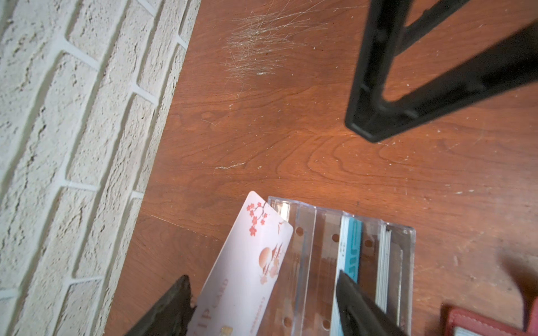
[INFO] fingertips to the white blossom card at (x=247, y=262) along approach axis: 0.6 in
